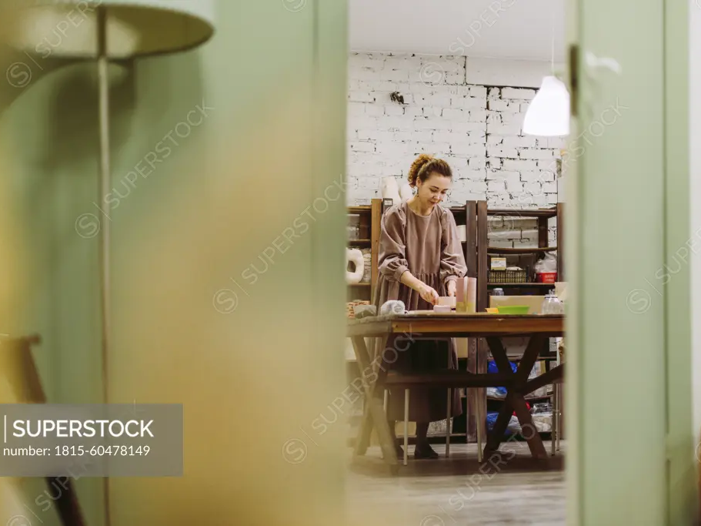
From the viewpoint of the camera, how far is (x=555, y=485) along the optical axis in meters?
3.32

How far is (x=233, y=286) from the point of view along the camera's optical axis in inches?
70.6

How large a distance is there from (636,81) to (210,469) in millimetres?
1557

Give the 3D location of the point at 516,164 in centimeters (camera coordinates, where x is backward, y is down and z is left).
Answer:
(-584, -79, -133)

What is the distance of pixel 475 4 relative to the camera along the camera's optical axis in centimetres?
484

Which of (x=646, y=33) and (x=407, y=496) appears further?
(x=407, y=496)

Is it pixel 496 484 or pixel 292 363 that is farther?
pixel 496 484

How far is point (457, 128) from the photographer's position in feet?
18.9

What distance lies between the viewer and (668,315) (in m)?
2.06

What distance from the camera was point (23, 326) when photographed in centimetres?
173

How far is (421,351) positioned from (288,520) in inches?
97.0

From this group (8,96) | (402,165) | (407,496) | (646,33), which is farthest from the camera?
(402,165)

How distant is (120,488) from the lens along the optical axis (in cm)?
176

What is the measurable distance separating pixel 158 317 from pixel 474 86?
458 cm

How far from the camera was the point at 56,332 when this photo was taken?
1738mm

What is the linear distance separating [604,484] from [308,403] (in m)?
0.86

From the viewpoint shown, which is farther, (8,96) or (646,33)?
(646,33)

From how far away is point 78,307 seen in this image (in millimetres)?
1753

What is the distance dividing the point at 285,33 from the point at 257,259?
57 cm

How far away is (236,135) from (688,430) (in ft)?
4.87

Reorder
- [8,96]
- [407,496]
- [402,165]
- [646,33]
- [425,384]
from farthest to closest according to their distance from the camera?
[402,165], [425,384], [407,496], [646,33], [8,96]

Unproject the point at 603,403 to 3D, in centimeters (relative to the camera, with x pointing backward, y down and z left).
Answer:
(-201, 39, -70)

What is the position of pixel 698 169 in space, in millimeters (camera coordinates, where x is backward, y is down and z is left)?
(-2110, -271, -1003)
